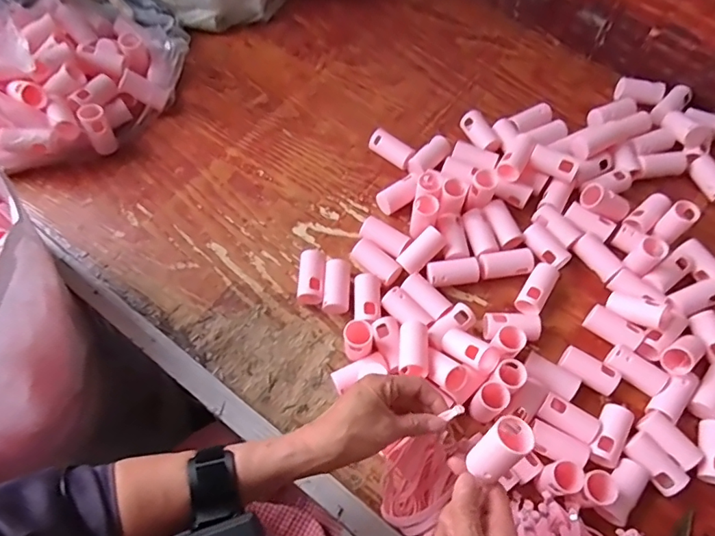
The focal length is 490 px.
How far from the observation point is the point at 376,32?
0.87 metres

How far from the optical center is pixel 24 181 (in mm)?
722

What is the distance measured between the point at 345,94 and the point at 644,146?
1.462 ft

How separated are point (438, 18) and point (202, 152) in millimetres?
477

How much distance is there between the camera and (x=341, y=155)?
2.421 feet

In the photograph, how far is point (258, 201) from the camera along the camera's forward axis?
701 mm

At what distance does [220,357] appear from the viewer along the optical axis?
588 millimetres

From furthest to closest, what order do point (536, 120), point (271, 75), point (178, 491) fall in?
point (271, 75)
point (536, 120)
point (178, 491)

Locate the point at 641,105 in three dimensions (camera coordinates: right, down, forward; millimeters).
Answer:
(429, -241, 756)

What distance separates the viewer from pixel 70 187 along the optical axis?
0.72 m

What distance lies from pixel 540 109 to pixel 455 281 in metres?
0.31

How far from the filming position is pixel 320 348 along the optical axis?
1.938 ft

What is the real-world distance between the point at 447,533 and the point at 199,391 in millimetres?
312

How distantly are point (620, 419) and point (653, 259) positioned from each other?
0.669 feet

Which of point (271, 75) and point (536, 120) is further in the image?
point (271, 75)

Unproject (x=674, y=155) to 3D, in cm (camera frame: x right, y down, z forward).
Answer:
(44.9, -15.7, 70.2)

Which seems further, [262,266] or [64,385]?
[262,266]

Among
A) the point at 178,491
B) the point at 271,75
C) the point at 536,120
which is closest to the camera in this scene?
the point at 178,491

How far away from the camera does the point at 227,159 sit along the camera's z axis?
2.400 ft

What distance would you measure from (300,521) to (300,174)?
1.524ft

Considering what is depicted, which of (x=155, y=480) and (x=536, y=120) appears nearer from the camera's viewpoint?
(x=155, y=480)

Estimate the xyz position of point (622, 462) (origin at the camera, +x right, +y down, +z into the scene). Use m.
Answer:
(0.281, 0.207, 0.498)

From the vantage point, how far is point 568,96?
2.605 feet
